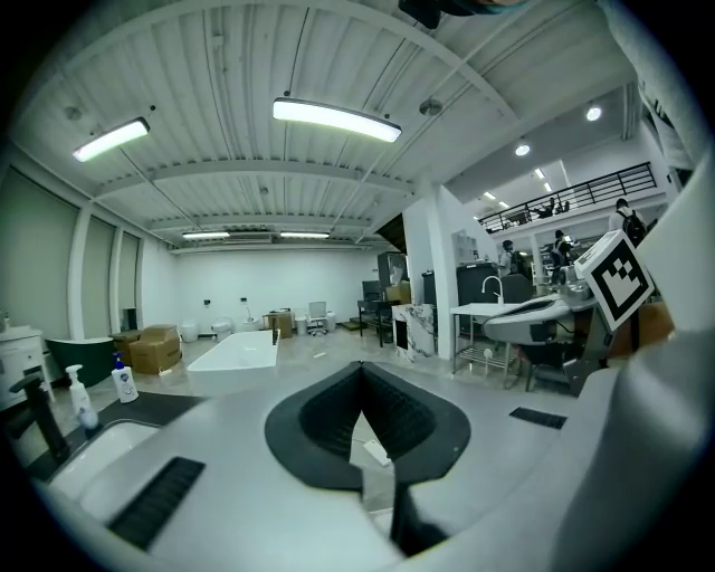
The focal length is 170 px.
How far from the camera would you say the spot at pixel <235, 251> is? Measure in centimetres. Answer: It's roughly 427.4 centimetres from the lens.
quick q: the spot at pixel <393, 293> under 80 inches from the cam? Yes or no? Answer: no
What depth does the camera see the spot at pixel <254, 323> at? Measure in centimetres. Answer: Somewhere near 391.0 centimetres.
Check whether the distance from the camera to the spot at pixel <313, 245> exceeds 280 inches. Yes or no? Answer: no
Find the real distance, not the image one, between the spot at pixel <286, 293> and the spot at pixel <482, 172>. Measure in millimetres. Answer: The distance is about 7569 millimetres.
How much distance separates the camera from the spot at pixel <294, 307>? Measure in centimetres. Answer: Around 486.4 centimetres.
